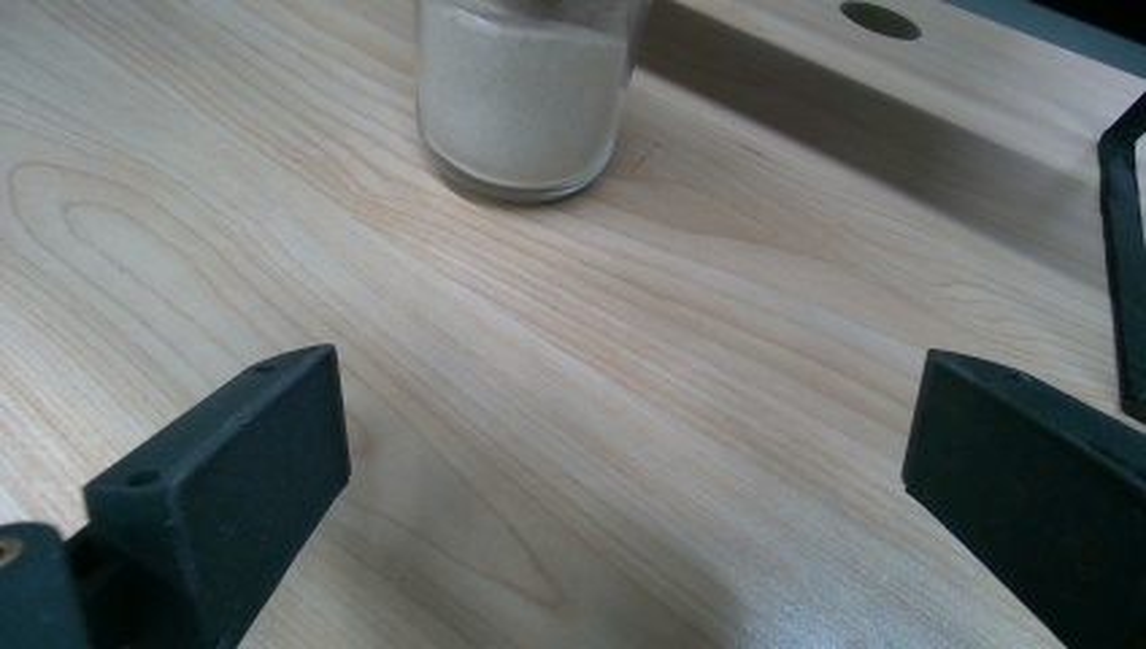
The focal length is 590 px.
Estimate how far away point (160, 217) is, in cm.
16.8
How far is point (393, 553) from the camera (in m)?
0.12
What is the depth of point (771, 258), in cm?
20.3
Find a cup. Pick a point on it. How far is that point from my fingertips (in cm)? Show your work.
Where the fingertips would meet: at (618, 358), depth ~ 11.2 cm
Cup: at (525, 93), depth ~ 16.5 cm
Ahead = object depth - fingertip depth = 16.5 - 11.2 = 5.3 cm
Right of the fingertips ~ -2.2 cm
Down from the fingertips ~ -7.1 cm
Total distance = sqrt(ahead**2 + right**2 + down**2) = sqrt(5.3**2 + (-2.2)**2 + (-7.1)**2) = 9.1 cm
